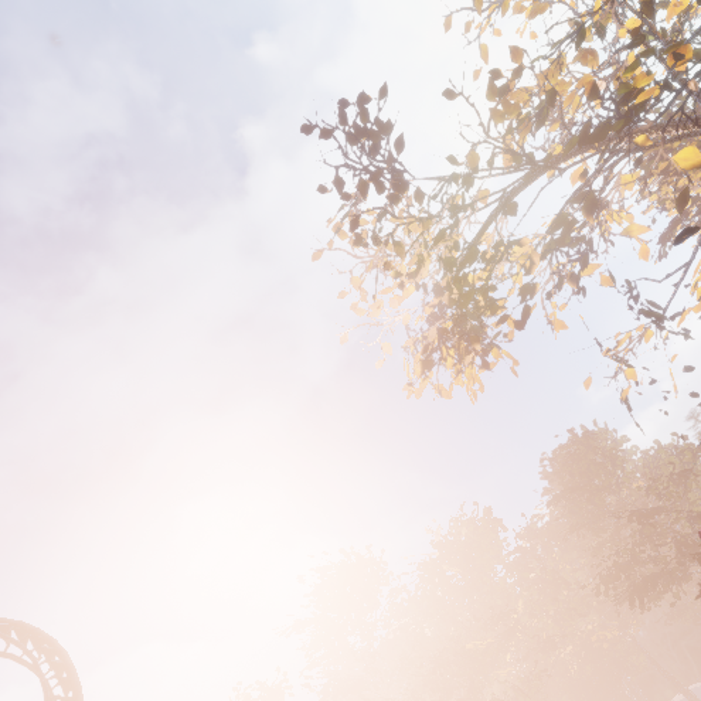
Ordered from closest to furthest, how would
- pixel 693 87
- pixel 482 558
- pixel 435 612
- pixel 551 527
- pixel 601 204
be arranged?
pixel 693 87, pixel 601 204, pixel 435 612, pixel 482 558, pixel 551 527

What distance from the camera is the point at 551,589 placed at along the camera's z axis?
188ft

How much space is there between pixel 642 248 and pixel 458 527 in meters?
59.7

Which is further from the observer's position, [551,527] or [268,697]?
[551,527]

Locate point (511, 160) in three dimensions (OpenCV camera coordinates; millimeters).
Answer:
(6041, -6968, 16480)

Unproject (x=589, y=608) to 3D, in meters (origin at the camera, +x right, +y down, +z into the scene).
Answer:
(30.43, 32.45, 54.27)

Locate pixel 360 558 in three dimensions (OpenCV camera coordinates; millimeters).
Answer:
(1939, 31495, 67695)

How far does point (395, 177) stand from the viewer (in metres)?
17.5

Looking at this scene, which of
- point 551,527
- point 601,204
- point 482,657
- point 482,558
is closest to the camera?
point 601,204

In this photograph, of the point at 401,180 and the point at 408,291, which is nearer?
the point at 401,180

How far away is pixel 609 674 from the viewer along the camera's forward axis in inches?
2606

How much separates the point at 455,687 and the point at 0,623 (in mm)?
47199

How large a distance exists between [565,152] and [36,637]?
28.6 m

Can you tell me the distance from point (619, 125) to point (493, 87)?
15.7 ft

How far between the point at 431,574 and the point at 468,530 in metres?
9.33

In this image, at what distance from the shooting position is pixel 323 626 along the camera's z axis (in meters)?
61.5

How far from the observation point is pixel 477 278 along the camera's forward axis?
2392 cm

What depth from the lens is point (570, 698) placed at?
66934mm

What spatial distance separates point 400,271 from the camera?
21271 mm

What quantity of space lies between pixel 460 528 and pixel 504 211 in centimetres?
6199

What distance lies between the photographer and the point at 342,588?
67.1 metres

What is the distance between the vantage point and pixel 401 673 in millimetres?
55773

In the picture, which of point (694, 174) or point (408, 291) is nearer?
point (408, 291)
